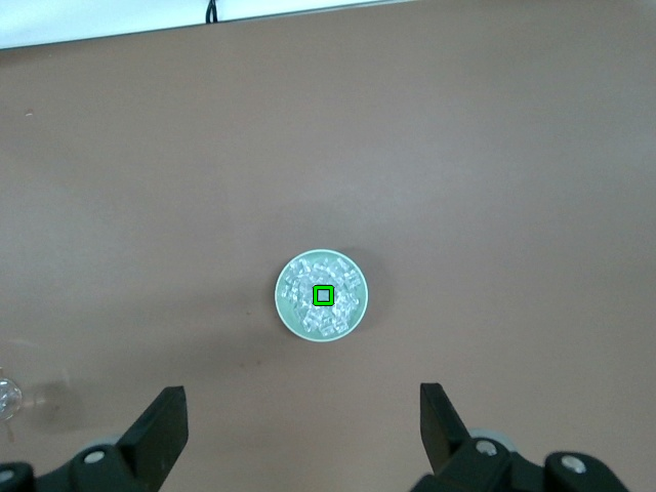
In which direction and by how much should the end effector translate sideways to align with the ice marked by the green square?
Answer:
0.4 cm to the right
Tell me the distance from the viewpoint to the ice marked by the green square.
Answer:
About 58.9 cm
